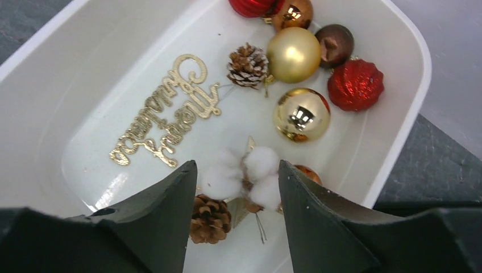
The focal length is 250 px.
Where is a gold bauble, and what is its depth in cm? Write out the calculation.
Pixel: (293, 50)
Edges: (294, 27), (294, 82)
Size in the image = 82 - 27 = 55 px
Actual size ≈ 5.3 cm
Depth = focal length · actual size / size in the image = 250 · 5.3 / 55 = 24.1 cm
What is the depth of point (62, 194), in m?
0.22
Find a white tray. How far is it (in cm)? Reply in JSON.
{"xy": [80, 76], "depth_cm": 21.9}
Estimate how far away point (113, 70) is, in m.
0.25
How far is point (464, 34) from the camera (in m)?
0.23
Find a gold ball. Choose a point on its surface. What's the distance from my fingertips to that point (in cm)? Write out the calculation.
Where the fingertips would meet: at (237, 165), depth ≈ 14.9 cm
Gold ball: at (302, 109), depth ≈ 23.2 cm
Forward = object depth - fingertip depth = 23.2 - 14.9 = 8.3 cm
Right of the fingertips ≈ 6.0 cm
Down from the fingertips ≈ -4.4 cm
Total distance = √(forward² + right² + down²) = √(8.3² + 6.0² + (-4.4)²) = 11.1 cm
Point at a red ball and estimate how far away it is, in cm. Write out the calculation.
Pixel: (355, 82)
Edges: (354, 60), (356, 110)
Size in the image = √((356 - 354)² + (110 - 60)²) = 50 px
Actual size ≈ 5.1 cm
Depth = focal length · actual size / size in the image = 250 · 5.1 / 50 = 25.5 cm
